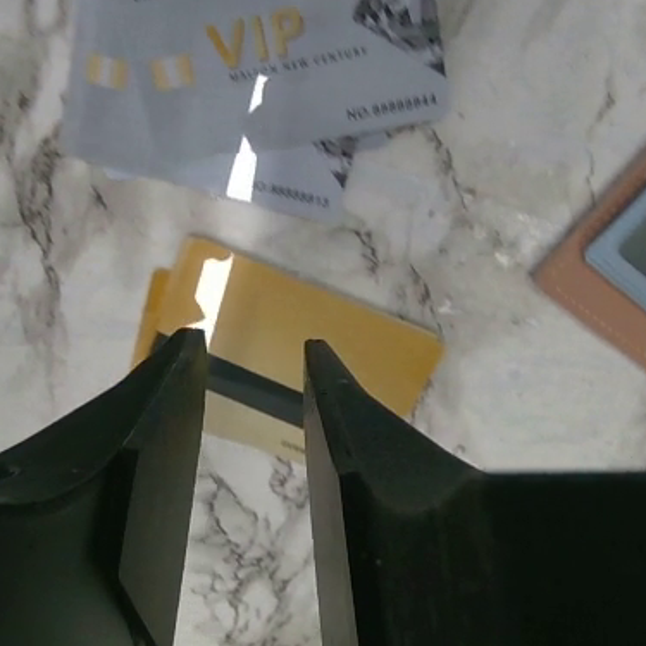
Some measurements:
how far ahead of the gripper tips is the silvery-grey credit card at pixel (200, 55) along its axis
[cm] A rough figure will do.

9

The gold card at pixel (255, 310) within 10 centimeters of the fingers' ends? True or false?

true

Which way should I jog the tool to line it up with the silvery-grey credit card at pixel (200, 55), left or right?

left

